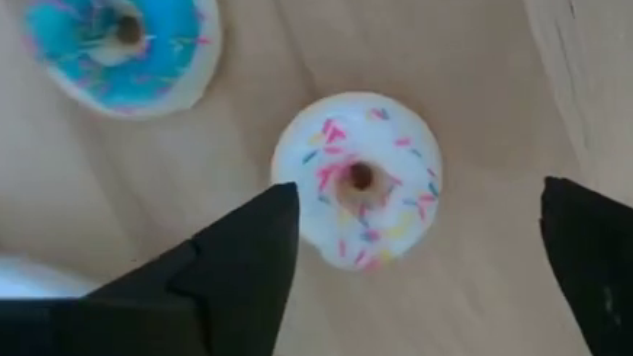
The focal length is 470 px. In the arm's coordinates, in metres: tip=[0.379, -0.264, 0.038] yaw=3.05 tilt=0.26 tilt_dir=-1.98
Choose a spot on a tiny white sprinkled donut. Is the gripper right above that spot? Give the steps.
Tiny white sprinkled donut: pixel (357, 180)
Spot straight below the gripper: (405, 174)
Gap right in the image ≈ -0.013 m
Gap up in the image ≈ -0.003 m
Image right, in the arm's axes = (cos(yaw), sin(yaw)) = (cos(3.05), sin(3.05)) = (-0.996, 0.091)
Image up, in the arm's axes = (-sin(yaw), cos(yaw)) = (-0.091, -0.996)
Move = gap right × image right + gap up × image up = -0.013 × (-0.996, 0.091) + (-0.003) × (-0.091, -0.996) = (0.013, 0.002) m
New position = tip + move = (0.379, -0.264) + (0.013, 0.002) = (0.392, -0.262) m
Distance to move = √(0.013² + 0.002²) = 0.013 m
Lined up (within 0.02 m)? 0.013 < 0.02, so yes
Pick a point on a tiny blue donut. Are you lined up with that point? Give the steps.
Tiny blue donut: pixel (124, 22)
Spot straight below the gripper: (405, 174)
Gap right in the image ≈ -0.076 m
Gap up in the image ≈ 0.041 m
Image right, in the arm's axes = (cos(yaw), sin(yaw)) = (cos(3.05), sin(3.05)) = (-0.996, 0.091)
Image up, in the arm's axes = (-sin(yaw), cos(yaw)) = (-0.091, -0.996)
Move = gap right × image right + gap up × image up = -0.076 × (-0.996, 0.091) + 0.041 × (-0.091, -0.996) = (0.072, -0.048) m
New position = tip + move = (0.379, -0.264) + (0.072, -0.048) = (0.451, -0.312) m
Distance to move = √(0.072² + (-0.048)²) = 0.087 m
Lined up (within 0.02 m)? 0.087 ≥ 0.02, so no
